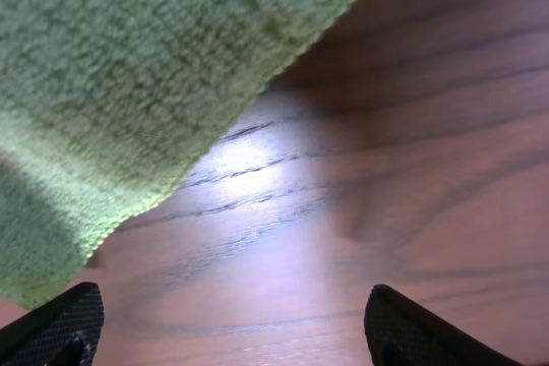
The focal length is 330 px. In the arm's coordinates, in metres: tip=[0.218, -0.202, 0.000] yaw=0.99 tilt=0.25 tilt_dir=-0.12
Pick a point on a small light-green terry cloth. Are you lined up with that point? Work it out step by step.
Small light-green terry cloth: pixel (72, 96)
Going straight down, the gripper lands at: (222, 263)
Gap right in the image ≈ -0.029 m
Gap up in the image ≈ 0.060 m
Image right, in the arm's axes = (cos(yaw), sin(yaw)) = (cos(0.99), sin(0.99)) = (0.549, 0.836)
Image up, in the arm's axes = (-sin(yaw), cos(yaw)) = (-0.836, 0.549)
Move = gap right × image right + gap up × image up = -0.029 × (0.549, 0.836) + 0.060 × (-0.836, 0.549) = (-0.066, 0.009) m
Target = tip + move = (0.218, -0.202) + (-0.066, 0.009) = (0.152, -0.193) m
Length of the move = √((-0.066)² + 0.009²) = 0.067 m
Lined up (within 0.02 m)? 0.067 ≥ 0.02, so no
